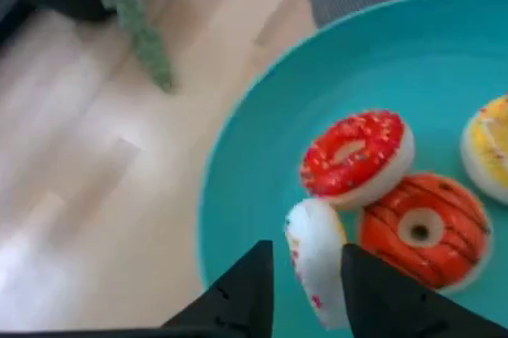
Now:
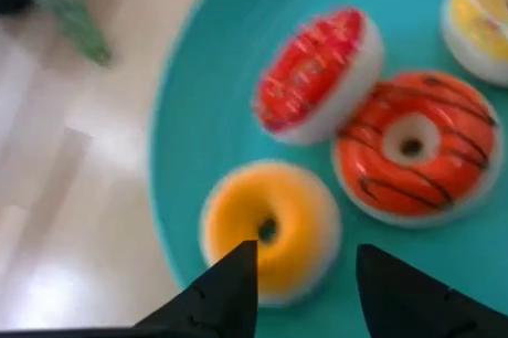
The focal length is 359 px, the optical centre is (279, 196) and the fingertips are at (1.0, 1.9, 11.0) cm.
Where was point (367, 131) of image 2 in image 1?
[388, 213]
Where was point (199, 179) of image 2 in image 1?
[239, 209]
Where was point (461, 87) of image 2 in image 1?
[466, 198]
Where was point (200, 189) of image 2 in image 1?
[238, 219]
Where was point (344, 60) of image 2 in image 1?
[382, 156]
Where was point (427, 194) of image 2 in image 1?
[425, 274]
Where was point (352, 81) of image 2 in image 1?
[385, 174]
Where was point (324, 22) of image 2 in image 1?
[371, 118]
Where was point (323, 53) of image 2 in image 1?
[366, 143]
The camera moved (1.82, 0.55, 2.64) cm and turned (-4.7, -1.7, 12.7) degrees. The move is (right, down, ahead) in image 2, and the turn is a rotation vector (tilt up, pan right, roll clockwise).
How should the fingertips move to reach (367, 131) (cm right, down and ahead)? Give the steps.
Same point in image 1: (388, 213)
Lens distortion: small
Without the rotation = (388, 213) rotated by (4.7, 1.7, -12.7) degrees = (398, 158)
Disparity in x = 398 − 367 = 31 px
Pixels from centre = 398 − 279 = 119 px
Depth = (focal length × move right − pixels from centre × move ahead) / disparity = (359 × 1.82 − 119 × 2.64) / 31 = (653.38 − 314.16) / 31 = 339.22 / 31 = 10.9 cm
Right of the camera = (x − centre x) × depth / focal length = (367 − 279) × 10.9 / 359 = 2.7 cm
Down from the camera = (y − centre y) × depth / focal length = (131 − 196) × 10.9 / 359 = -2.0 cm
From the fingertips = (right, down, depth) − fingertips = (2.7, -2.0, 10.9) − (1.0, 1.9, 11.0) = (1.7, -3.9, -0.1) cm
Is that point where the fingertips would close? no
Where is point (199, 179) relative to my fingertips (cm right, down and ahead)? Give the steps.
Same point in image 1: (239, 209)
Lens distortion: small
Without the rotation = (239, 209) rotated by (4.7, 1.7, -12.7) degrees = (250, 187)
Disparity in x = 250 − 199 = 51 px
Pixels from centre = 250 − 279 = -29 px
Depth = (focal length × move right − pixels from centre × move ahead) / disparity = (359 × 1.82 − (-29) × 2.64) / 51 = (653.38 − (-76.56)) / 51 = 729.94 / 51 = 14.3 cm
Right of the camera = (x − centre x) × depth / focal length = (199 − 279) × 14.3 / 359 = -3.2 cm
Down from the camera = (y − centre y) × depth / focal length = (179 − 196) × 14.3 / 359 = -0.7 cm
From the fingertips = (right, down, depth) − fingertips = (-3.2, -0.7, 14.3) − (1.0, 1.9, 11.0) = (-4.2, -2.6, 3.3) cm
Is that point where the fingertips would close? no
